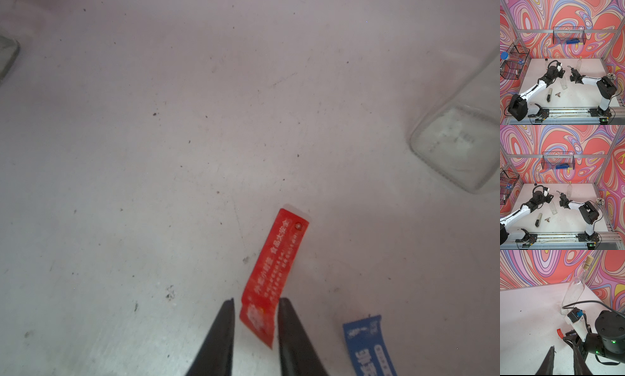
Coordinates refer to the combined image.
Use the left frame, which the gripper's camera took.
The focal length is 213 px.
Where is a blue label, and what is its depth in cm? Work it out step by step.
Position in the image: (368, 349)
Edges: (349, 357), (386, 348)
Size in pixels = sqrt((386 - 349)^2 + (357 - 348)^2) = 38 px
True size: about 2.2 cm
Distance = focal length * true size / size in pixels = 213 * 2.2 / 38 = 12.3 cm
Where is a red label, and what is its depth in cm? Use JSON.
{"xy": [274, 262], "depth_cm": 13.5}
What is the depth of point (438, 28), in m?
0.166
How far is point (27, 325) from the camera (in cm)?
14.2
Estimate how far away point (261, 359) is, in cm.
12.5
